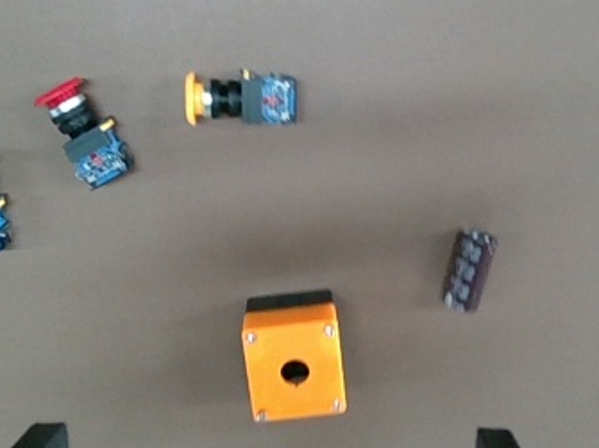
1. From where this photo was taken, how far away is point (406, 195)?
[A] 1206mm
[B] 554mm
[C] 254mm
[B] 554mm
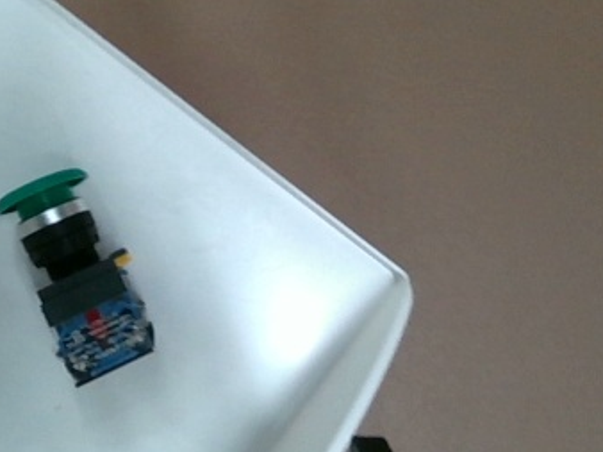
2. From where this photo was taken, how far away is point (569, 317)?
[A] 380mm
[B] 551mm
[A] 380mm
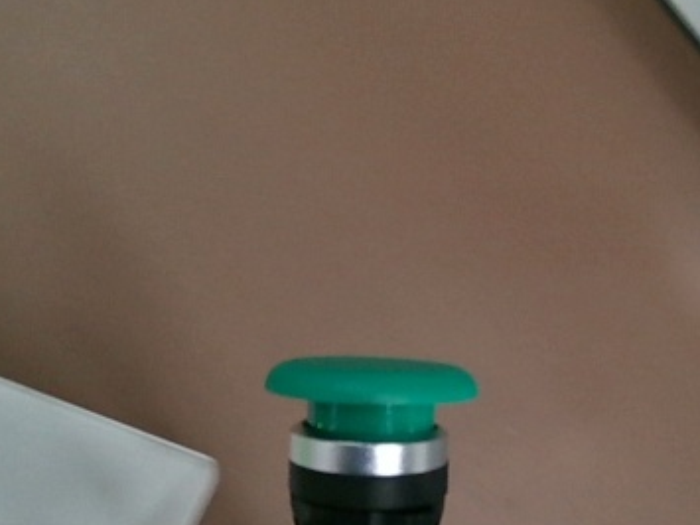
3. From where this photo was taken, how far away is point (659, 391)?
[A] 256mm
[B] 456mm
[B] 456mm
